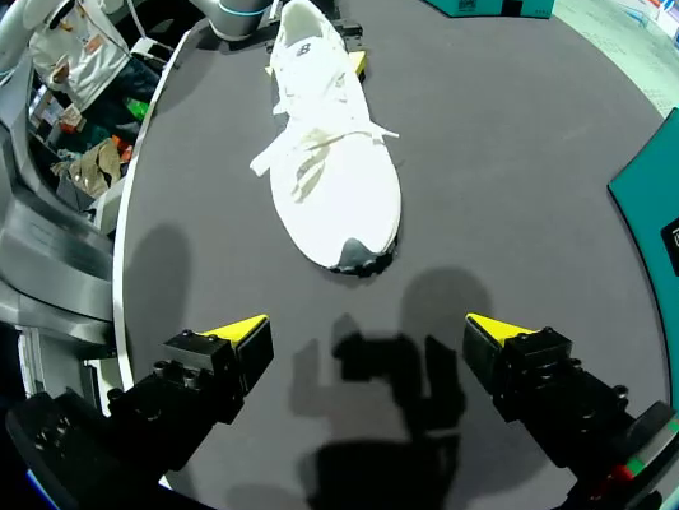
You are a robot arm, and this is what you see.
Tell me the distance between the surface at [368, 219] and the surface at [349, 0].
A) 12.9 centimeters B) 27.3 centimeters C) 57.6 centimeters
C

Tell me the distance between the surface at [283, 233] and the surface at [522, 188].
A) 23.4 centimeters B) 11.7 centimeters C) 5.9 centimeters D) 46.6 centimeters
A

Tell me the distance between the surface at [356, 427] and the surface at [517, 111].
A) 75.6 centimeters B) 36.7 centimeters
B

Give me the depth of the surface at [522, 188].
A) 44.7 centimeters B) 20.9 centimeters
B

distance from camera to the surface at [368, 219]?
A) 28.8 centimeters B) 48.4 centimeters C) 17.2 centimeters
C

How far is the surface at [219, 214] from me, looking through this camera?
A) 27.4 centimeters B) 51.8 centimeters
A

